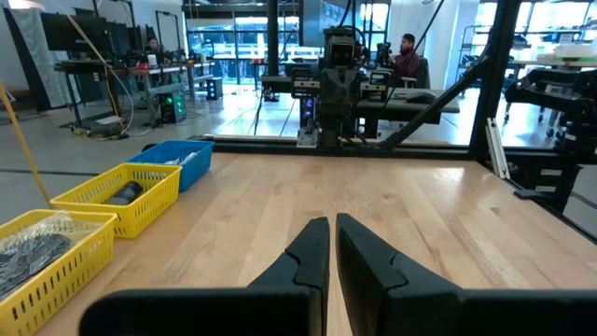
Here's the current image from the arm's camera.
### Determine whether the spot at pixel x=341, y=172 is located at a distance greater than 1000 millimetres from the camera.
[1] Yes
[2] No
2

### Find the distance between the spot at pixel x=90, y=62 and the camera.
[1] 9789 millimetres
[2] 5767 millimetres
[3] 3397 millimetres
[4] 2001 millimetres
3

### depth from camera for the spot at pixel x=310, y=235
[1] 133 millimetres
[2] 86 millimetres
2

